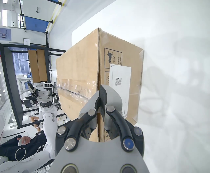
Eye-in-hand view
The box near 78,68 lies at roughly 7 inches from the camera.
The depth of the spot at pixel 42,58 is 28 inches.
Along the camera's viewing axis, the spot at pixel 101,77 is 6 inches out.
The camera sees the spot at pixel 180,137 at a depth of 7 inches.
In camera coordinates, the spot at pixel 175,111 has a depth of 8 inches.
